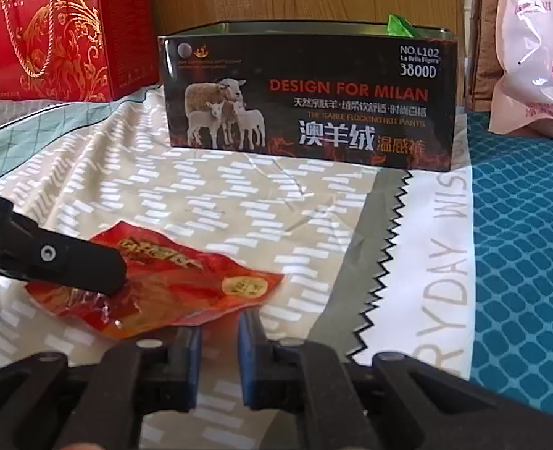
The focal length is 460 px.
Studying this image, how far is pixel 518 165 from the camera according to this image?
0.270 meters

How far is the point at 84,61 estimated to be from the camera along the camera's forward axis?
1.507 feet

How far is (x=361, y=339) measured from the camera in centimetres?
16.3

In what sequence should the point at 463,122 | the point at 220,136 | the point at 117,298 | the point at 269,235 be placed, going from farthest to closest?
the point at 463,122
the point at 220,136
the point at 269,235
the point at 117,298

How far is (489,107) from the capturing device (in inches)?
16.32

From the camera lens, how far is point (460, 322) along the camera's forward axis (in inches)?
6.43

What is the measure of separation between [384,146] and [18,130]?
0.324 m

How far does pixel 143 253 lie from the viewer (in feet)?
0.590

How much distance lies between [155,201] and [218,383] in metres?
0.140

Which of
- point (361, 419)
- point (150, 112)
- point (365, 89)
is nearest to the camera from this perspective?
point (361, 419)

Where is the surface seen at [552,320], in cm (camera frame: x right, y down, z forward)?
(11.5, 3.9, 16.2)

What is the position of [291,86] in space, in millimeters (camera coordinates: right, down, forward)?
(11, -88, 285)

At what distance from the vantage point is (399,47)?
254 mm

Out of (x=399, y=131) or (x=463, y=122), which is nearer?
(x=399, y=131)

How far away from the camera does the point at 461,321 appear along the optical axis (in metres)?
0.163

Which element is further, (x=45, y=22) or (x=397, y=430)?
(x=45, y=22)

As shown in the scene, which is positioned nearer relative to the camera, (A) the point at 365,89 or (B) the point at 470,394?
(B) the point at 470,394

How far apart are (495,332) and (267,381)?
0.112 m

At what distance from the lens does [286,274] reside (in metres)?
0.199

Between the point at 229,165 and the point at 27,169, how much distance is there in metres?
0.156

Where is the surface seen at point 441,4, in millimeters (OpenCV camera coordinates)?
(176, -223, 415)

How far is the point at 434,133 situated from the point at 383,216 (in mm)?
79

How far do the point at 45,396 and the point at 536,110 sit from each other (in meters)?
0.367
